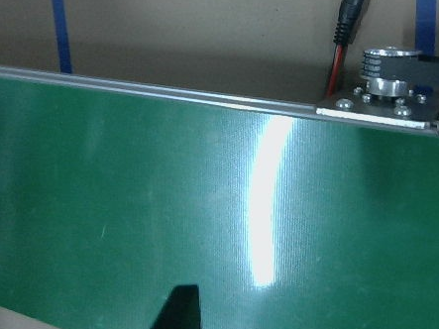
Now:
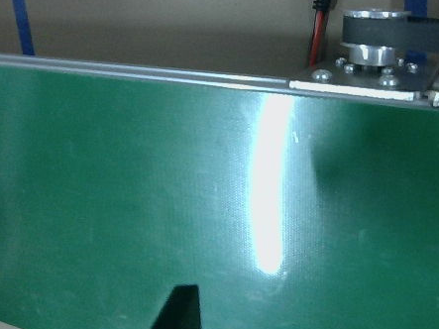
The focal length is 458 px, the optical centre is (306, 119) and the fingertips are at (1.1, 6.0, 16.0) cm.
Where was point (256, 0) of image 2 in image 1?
[281, 32]
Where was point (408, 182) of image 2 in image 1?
[413, 198]
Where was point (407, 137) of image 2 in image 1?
[416, 159]
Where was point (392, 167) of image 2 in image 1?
[400, 185]
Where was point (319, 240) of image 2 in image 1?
[320, 245]
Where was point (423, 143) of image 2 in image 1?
[430, 165]
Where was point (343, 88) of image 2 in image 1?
[363, 116]
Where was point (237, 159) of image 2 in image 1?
[248, 171]
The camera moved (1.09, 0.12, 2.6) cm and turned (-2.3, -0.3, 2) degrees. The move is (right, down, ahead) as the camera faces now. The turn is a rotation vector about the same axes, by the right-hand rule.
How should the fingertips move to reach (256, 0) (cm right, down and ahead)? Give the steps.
In image 1: (281, 32)
Lens distortion: small
With the camera's turn undone = (281, 32) rotated by (2.3, 0.3, -2) degrees = (280, 14)
Parallax in x = 280 - 256 = 24 px
Pixels from centre = 280 - 306 = -26 px
Depth = (focal length * move right - pixels from centre * move ahead) / parallax = (458 * 1.09 - (-26) * 2.6) / 24 = (499.22 - (-67.6)) / 24 = 566.82 / 24 = 23.6 cm
Right of the camera = (x - centre x) * depth / focal length = (256 - 306) * 23.6 / 458 = -2.6 cm
Down from the camera = (y - centre y) * depth / focal length = (0 - 119) * 23.6 / 458 = -6.1 cm
From the fingertips = (right, down, depth) - fingertips = (-2.6, -6.1, 23.6) - (1.1, 6.0, 16.0) = (-3.7, -12.1, 7.6) cm
Between the fingers? no
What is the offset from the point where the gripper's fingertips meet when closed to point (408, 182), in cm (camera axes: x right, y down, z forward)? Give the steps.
In image 1: (413, 198)
Lens distortion: small
With the camera's turn undone = (413, 198) rotated by (2.3, 0.3, -2) degrees = (417, 175)
Parallax in x = 417 - 408 = 9 px, too small to triangulate
Depth by eye: about 16.1 cm
Right of the camera = (x - centre x) * depth / focal length = (408 - 306) * 16.1 / 458 = 3.6 cm
Down from the camera = (y - centre y) * depth / focal length = (182 - 119) * 16.1 / 458 = 2.2 cm
From the fingertips = (right, down, depth) - fingertips = (3.6, 2.2, 16.1) - (1.1, 6.0, 16.0) = (2.5, -3.8, 0.1) cm
Between the fingers? no
